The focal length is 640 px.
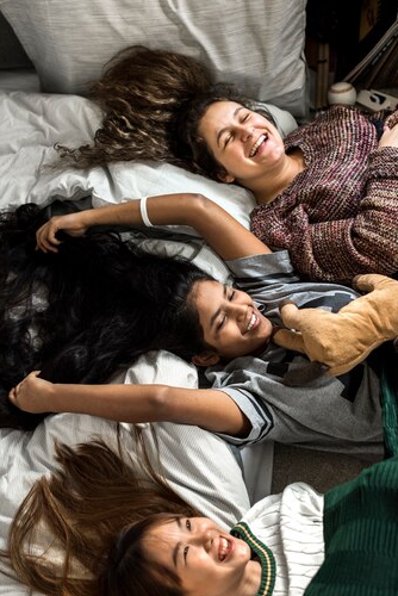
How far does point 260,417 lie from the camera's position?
1.24 metres

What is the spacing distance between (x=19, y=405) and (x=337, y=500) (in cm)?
67

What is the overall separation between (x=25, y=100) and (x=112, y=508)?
1155 millimetres

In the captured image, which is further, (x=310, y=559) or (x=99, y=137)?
(x=99, y=137)

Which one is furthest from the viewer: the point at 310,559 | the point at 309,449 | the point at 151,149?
the point at 151,149

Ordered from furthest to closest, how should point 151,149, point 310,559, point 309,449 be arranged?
point 151,149 > point 309,449 > point 310,559

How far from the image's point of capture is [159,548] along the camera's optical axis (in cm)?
104

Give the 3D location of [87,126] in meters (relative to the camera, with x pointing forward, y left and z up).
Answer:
(1.71, 0.29, 0.45)

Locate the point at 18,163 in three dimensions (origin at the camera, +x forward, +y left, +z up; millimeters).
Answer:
(1685, 470, 348)

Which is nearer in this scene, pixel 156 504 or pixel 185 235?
pixel 156 504

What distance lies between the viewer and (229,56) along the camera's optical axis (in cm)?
165

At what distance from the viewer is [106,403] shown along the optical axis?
124cm

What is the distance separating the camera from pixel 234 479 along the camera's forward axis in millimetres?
1221

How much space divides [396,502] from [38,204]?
1.11 metres

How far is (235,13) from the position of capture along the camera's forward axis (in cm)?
158

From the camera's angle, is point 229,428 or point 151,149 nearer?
point 229,428

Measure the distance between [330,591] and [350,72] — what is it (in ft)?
4.91

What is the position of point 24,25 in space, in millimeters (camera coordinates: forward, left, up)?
(1682, 450, 701)

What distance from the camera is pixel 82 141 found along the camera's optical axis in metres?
1.72

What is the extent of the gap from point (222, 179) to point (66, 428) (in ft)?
2.36

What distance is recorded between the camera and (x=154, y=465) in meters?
1.25

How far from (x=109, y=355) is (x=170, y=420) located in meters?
0.23

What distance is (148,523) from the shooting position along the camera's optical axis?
108cm
